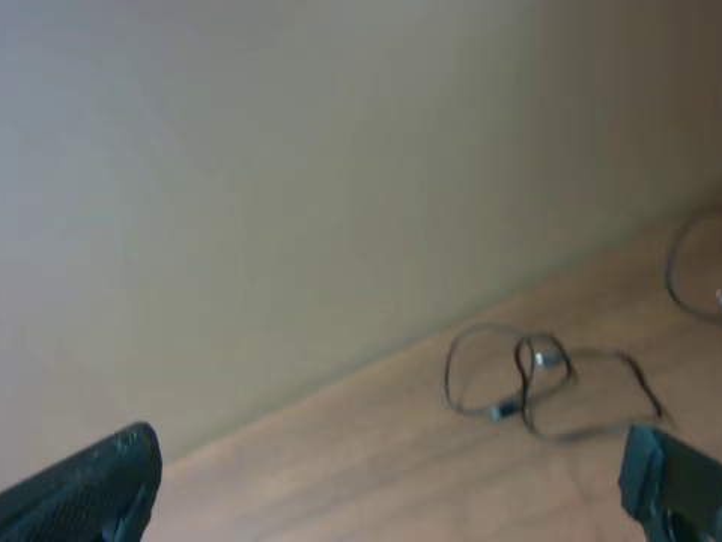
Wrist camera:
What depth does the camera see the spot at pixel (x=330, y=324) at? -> 27.7 inches.
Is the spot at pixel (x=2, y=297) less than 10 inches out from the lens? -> No.
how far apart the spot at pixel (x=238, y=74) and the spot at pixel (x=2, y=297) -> 17.3 inches.
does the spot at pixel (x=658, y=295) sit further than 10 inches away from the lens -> Yes.
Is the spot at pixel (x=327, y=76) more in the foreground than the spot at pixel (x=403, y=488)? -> No.
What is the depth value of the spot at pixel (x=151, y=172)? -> 24.6 inches.
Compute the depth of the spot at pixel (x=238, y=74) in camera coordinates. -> 22.9 inches.
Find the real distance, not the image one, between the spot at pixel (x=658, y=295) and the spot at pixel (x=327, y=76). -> 18.0 inches.
